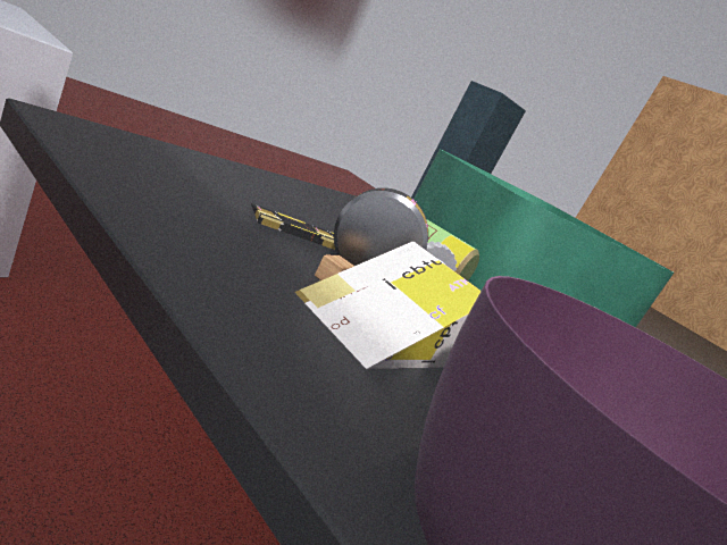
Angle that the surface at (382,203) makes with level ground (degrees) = 90
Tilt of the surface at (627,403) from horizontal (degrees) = 82
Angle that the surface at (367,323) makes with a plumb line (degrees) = 58
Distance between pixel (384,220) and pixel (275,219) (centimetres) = 10.8
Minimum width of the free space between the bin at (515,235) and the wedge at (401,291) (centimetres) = 20.8
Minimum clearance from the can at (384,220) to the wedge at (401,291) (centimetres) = 2.7
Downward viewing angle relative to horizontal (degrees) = 16
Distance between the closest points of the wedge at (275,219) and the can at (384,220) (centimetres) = 2.1
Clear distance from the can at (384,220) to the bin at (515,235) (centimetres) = 14.9
